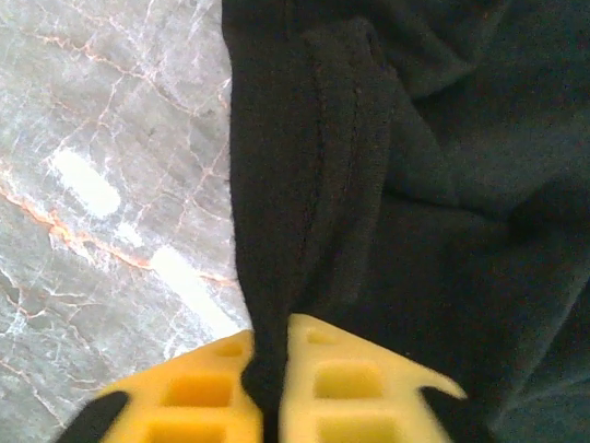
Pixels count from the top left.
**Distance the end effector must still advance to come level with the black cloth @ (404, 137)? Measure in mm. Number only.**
77

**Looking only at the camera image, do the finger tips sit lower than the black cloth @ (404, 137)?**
yes

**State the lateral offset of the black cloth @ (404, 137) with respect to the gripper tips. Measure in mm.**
right: 47

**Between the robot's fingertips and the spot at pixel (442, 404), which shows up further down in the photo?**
the spot at pixel (442, 404)

